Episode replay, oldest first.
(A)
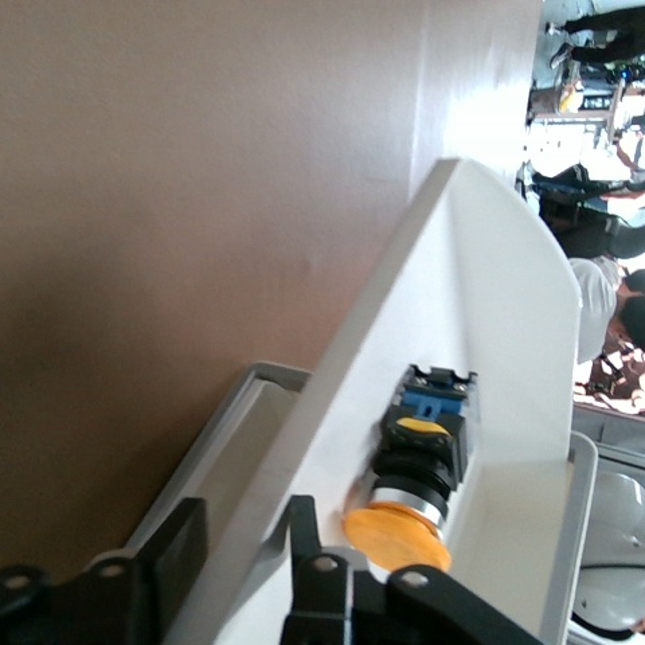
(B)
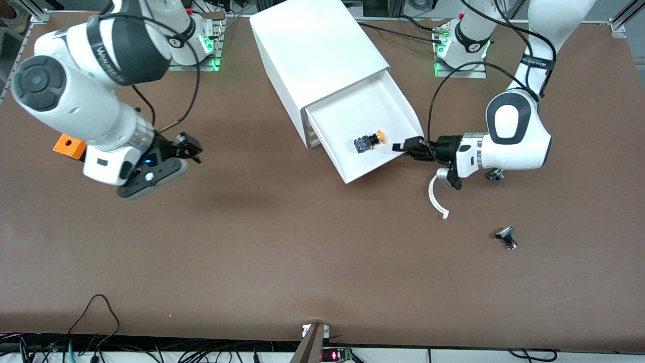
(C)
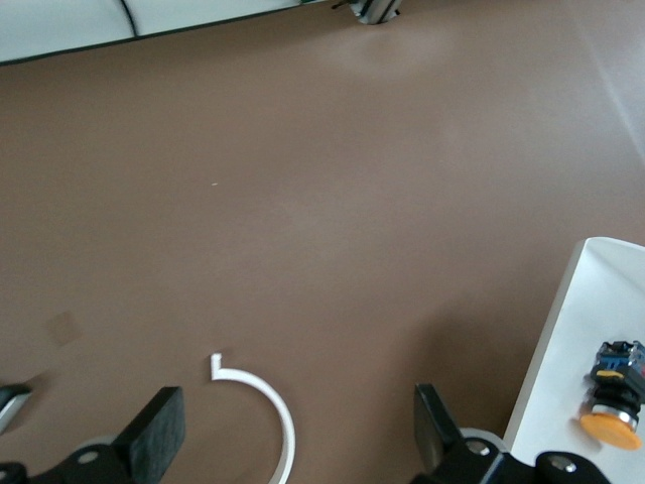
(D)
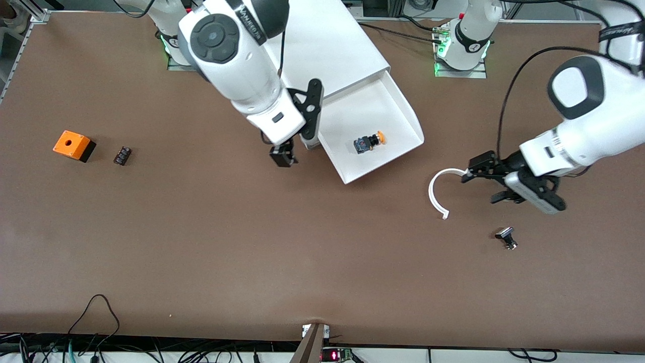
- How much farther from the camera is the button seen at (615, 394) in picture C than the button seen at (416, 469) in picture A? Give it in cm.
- 16.6 centimetres
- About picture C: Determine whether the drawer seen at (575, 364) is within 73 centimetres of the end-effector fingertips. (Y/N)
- Y
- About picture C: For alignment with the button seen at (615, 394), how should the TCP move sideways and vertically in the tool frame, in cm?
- 28.1 centimetres to the right; 9.3 centimetres down
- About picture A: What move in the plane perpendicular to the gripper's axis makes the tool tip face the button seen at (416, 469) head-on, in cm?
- 6.2 centimetres to the right; 0.6 centimetres up
